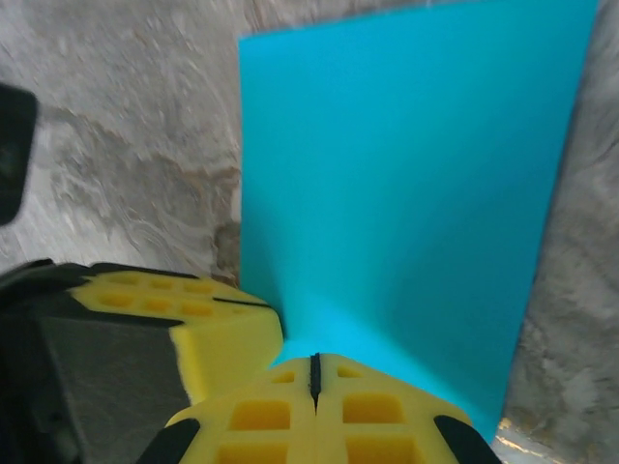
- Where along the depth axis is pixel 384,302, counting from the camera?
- 10.3 centimeters
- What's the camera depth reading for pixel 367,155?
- 9.8 centimeters
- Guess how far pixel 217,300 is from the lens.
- 12.7 centimeters
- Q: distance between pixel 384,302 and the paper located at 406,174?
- 3.5 centimeters
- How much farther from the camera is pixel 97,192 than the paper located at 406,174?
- 13.2 centimeters
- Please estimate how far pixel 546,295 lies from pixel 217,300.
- 9.5 centimeters
